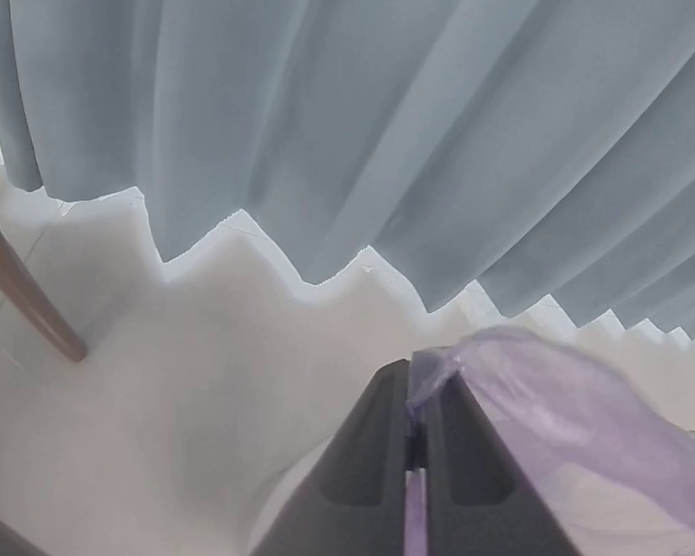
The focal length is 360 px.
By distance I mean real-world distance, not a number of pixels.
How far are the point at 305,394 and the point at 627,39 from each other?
21.10 inches

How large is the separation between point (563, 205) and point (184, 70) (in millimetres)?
488

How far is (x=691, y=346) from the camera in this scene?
84.6cm

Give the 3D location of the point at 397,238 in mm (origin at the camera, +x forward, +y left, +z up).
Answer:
(521, -71, 55)

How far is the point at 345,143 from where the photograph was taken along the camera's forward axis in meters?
0.327

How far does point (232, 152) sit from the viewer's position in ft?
1.301

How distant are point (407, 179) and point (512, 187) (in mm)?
124

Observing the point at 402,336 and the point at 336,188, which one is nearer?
the point at 336,188

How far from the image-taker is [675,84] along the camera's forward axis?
26.9 cm

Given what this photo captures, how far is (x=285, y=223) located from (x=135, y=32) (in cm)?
28.6

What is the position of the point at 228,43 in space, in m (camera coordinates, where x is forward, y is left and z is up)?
(0.256, 0.108, 0.187)

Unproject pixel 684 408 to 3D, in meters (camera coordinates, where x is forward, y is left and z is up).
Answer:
(0.703, -0.833, -0.407)

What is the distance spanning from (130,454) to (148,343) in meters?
0.131

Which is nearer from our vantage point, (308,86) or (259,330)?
(308,86)

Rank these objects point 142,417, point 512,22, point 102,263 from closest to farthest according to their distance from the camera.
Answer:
point 512,22, point 142,417, point 102,263

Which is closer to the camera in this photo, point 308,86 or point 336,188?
point 308,86

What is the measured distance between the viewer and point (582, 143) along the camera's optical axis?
290mm

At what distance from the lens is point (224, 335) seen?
18.93 inches

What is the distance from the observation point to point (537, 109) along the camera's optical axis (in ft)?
0.993

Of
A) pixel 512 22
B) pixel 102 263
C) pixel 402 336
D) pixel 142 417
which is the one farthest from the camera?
pixel 402 336

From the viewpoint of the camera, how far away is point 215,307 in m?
0.495

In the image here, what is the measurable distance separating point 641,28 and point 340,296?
0.517 metres

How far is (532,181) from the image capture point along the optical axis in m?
0.348
